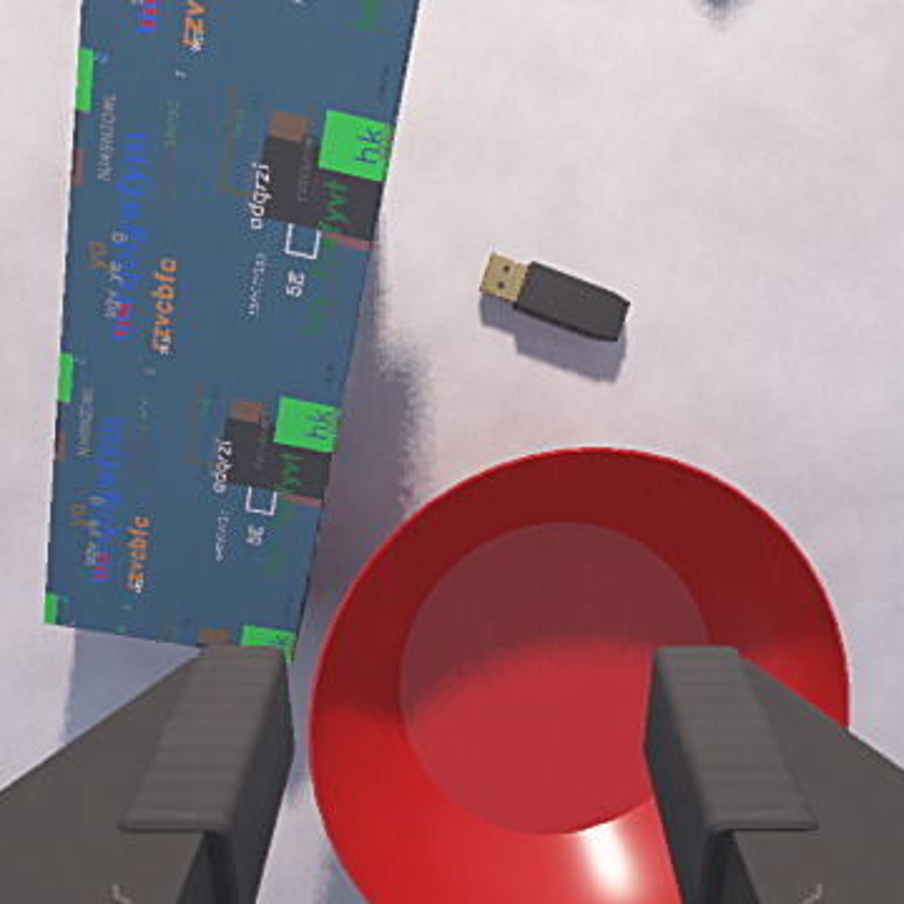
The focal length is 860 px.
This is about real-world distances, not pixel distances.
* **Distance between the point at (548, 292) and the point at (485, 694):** 0.13m
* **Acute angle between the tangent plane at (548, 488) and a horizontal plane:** 52 degrees
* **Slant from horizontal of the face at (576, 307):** 0 degrees
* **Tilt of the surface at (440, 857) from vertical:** 39 degrees
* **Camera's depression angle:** 83 degrees
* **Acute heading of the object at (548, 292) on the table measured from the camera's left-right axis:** 19 degrees
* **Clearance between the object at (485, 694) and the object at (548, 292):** 0.04m
